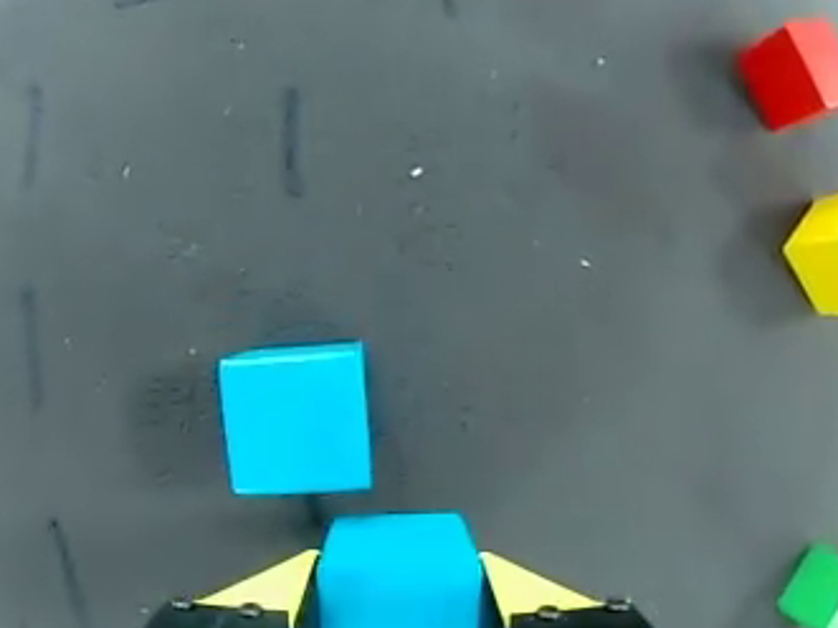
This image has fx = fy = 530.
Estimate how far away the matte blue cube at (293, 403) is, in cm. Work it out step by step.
Real span ≈ 3.2 cm
Opposite edges: (289, 347), (300, 496)
Span in the image = √((300 − 289)² + (496 − 347)²) = 149 px
Depth = focal length × real span / span in the image = 530 × 3.2 / 149 = 11.4 cm
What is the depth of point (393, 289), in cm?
13.7
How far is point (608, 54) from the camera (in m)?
0.14
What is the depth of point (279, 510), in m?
0.14
